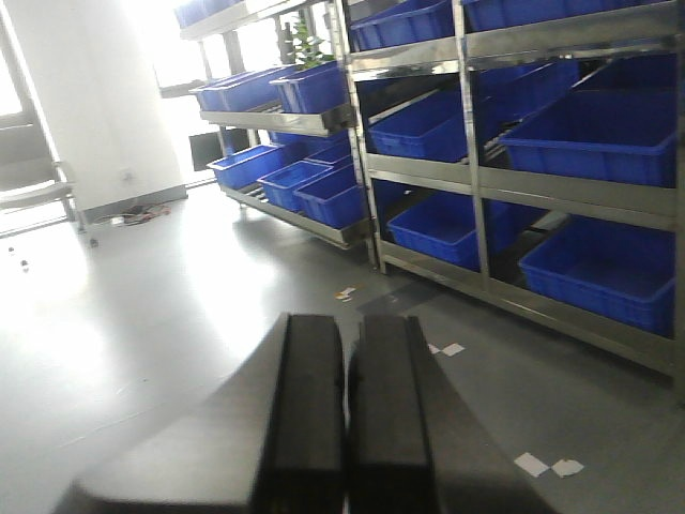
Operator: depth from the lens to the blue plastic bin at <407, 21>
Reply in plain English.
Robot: Around 1.750 metres.
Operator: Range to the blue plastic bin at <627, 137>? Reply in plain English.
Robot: Its depth is about 1.605 metres.
